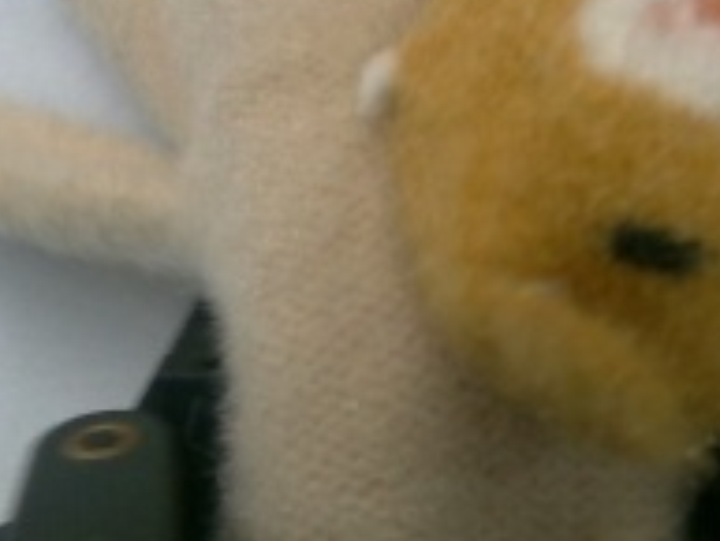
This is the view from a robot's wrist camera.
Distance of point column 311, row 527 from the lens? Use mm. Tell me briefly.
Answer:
Its depth is about 71 mm.
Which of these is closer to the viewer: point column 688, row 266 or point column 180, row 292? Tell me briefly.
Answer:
Point column 688, row 266 is closest.
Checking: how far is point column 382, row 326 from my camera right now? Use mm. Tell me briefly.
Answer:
I'd estimate 73 mm.
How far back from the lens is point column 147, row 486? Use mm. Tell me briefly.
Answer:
69 mm.
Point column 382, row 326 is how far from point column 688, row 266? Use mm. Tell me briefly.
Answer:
My estimate is 26 mm.
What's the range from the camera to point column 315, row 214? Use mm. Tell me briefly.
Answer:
76 mm from the camera.
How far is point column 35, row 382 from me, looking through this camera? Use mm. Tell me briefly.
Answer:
The depth is 113 mm.
